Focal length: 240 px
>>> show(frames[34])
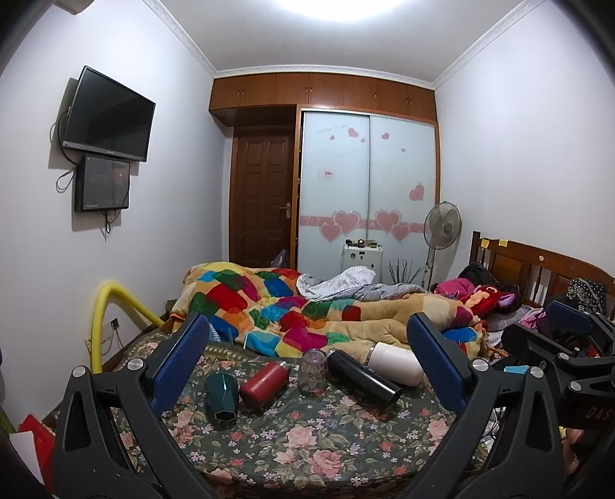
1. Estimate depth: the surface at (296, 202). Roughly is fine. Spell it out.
Eight feet.
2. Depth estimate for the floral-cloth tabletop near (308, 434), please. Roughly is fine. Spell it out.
One foot.
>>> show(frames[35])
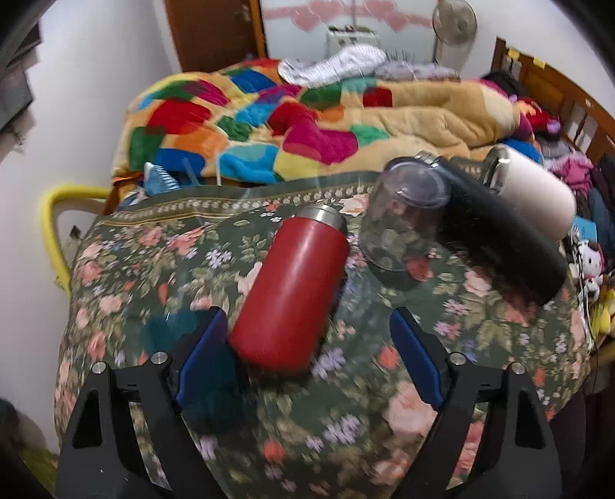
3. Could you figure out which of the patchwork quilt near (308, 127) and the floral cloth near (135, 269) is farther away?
The patchwork quilt.
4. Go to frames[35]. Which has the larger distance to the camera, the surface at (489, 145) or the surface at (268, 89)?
The surface at (268, 89).
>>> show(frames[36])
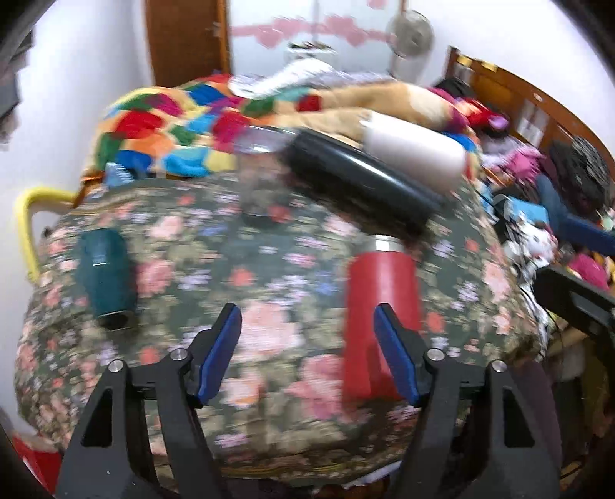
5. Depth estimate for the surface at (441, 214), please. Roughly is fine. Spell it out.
One foot.
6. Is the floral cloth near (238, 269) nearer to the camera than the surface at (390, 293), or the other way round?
The surface at (390, 293).
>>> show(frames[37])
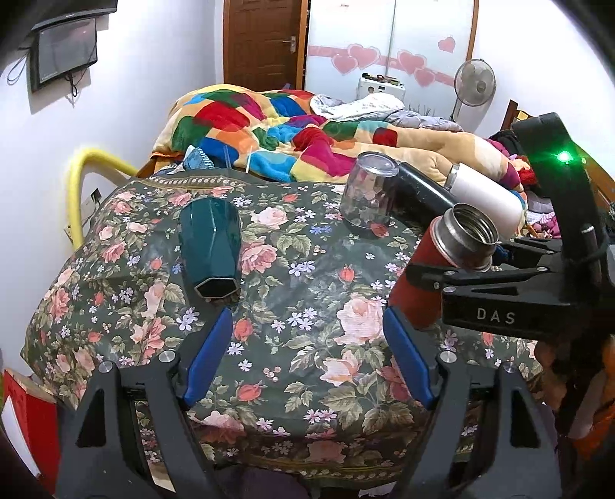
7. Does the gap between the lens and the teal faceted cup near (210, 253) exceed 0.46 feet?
Yes.
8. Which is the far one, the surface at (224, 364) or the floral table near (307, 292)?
The floral table near (307, 292).
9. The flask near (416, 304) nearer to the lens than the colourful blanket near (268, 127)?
Yes.
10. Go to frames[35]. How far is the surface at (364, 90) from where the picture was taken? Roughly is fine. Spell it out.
Two feet.
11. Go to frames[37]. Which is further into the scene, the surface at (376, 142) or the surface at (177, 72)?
The surface at (177, 72).
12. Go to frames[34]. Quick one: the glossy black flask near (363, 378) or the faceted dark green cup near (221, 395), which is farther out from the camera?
The glossy black flask.
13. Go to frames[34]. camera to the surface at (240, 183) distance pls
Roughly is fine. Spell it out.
Ten feet.
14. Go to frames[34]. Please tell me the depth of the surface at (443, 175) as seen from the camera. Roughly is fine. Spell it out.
Seven feet.
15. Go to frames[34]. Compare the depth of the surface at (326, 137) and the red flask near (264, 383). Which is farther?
The surface at (326, 137).
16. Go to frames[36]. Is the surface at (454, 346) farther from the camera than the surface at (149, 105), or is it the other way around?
The surface at (149, 105).
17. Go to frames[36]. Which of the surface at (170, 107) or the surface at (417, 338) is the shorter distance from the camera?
The surface at (417, 338).
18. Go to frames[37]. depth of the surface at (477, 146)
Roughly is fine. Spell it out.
Two feet.
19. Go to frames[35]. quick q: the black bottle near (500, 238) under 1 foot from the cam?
Yes.
